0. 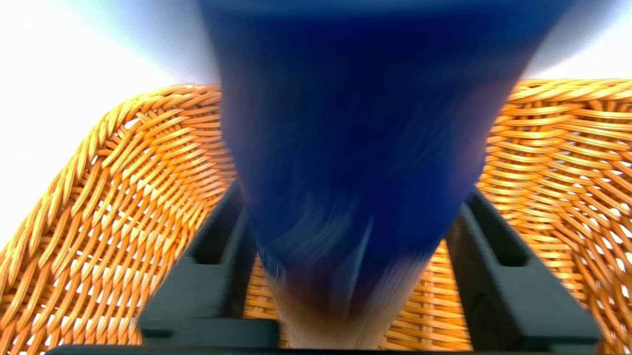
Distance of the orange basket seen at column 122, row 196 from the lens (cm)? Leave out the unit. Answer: 18.1
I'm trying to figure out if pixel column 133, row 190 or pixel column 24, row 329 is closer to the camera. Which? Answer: pixel column 24, row 329
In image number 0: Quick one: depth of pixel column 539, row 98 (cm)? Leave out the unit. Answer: 14.8
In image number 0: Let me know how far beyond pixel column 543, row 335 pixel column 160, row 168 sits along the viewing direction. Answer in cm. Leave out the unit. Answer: 13.7
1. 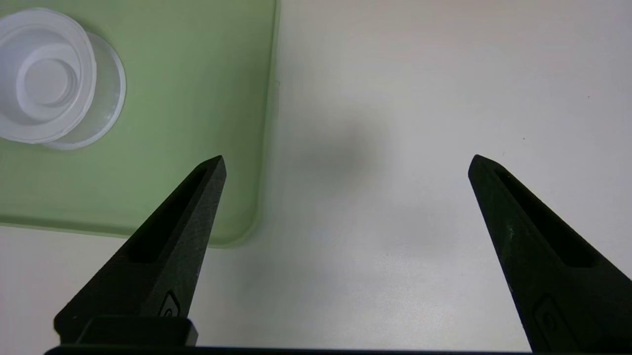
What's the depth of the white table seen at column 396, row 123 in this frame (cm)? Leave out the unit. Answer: 26.0
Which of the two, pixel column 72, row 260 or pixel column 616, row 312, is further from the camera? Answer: pixel column 72, row 260
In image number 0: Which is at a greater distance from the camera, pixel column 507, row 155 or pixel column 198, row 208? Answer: pixel column 198, row 208
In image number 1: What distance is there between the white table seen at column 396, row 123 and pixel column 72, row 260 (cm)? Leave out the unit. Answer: 29.5
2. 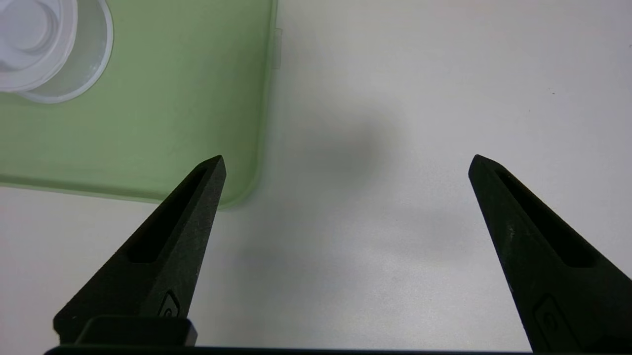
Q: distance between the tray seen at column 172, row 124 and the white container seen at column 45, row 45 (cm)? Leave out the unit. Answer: 10.5
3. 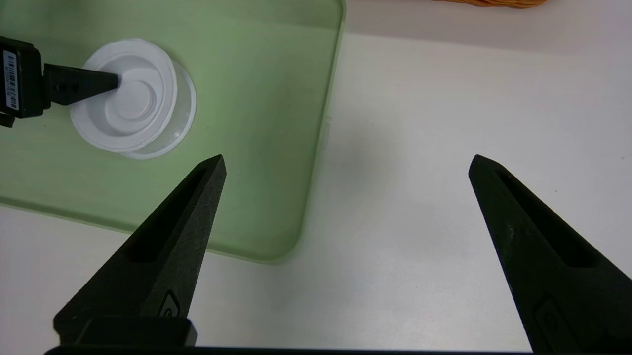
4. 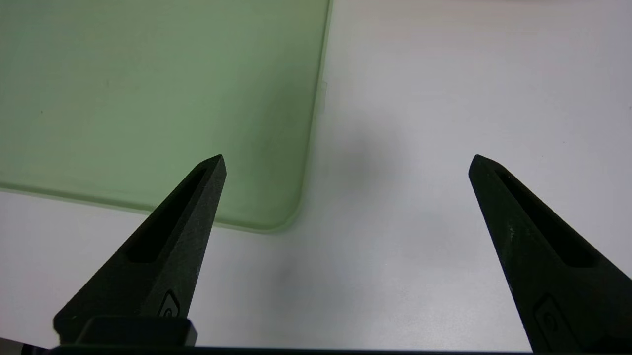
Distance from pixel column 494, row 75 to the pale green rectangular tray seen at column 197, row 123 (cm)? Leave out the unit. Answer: 26.9
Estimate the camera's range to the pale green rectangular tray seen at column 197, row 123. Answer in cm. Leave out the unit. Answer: 30.4
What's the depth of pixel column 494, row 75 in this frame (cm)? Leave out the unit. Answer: 27.1
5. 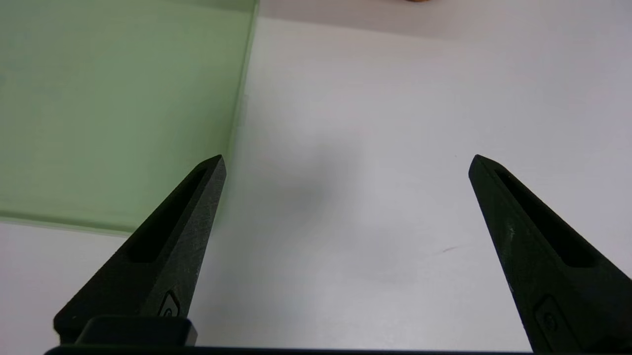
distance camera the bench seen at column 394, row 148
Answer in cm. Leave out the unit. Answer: 29.7
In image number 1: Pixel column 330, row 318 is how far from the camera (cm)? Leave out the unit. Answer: 25.3
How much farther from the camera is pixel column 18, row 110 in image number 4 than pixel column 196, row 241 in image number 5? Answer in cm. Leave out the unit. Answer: 24.2
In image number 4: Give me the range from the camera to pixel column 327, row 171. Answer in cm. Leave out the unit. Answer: 28.1
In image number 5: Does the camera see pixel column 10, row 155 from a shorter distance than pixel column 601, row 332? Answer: no
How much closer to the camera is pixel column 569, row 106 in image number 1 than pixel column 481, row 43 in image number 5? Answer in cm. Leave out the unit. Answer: 7.4
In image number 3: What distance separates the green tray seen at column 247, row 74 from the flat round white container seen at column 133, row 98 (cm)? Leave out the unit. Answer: 10.9
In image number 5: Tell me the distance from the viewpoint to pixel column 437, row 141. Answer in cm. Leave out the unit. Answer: 30.0
